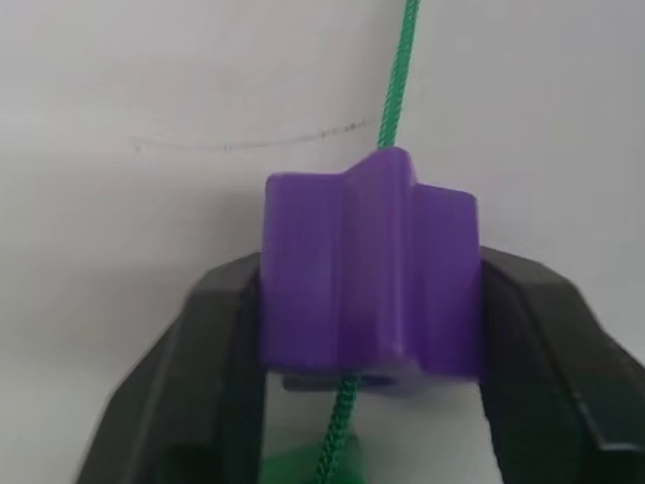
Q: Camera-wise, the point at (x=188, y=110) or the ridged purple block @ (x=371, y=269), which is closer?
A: The ridged purple block @ (x=371, y=269).
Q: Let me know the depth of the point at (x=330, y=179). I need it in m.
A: 0.088 m.
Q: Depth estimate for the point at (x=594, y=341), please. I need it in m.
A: 0.066 m.
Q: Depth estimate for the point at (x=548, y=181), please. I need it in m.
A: 0.109 m.
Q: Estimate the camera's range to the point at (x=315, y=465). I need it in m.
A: 0.092 m.
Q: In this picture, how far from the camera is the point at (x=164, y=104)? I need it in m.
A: 0.117 m.
